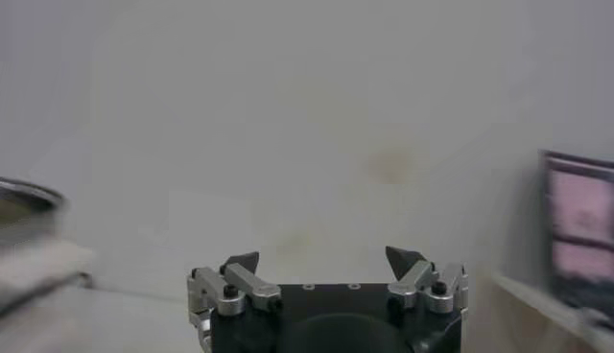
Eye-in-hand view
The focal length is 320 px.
Estimate the camera's range to point <221, 247>.
[a] 17.9 cm
[b] 59.5 cm
[c] 32.7 cm
Answer:
[b]
How far is point <418, 226> from where the picture was taken?
[a] 62.0 cm
[b] 156.8 cm
[c] 39.0 cm
[d] 98.6 cm
Answer:
[a]
Estimate the camera's range to point <434, 34>.
[a] 197.9 cm
[b] 356.9 cm
[c] 109.7 cm
[d] 60.8 cm
Answer:
[d]
What's the 3D distance point <221, 247> to point <487, 276>?
[a] 81.7 cm
[b] 53.3 cm
Answer:
[b]
How far back from the lens is point <290, 208>?
[a] 60.3 cm
[b] 16.3 cm
[c] 38.9 cm
[d] 25.2 cm
Answer:
[a]
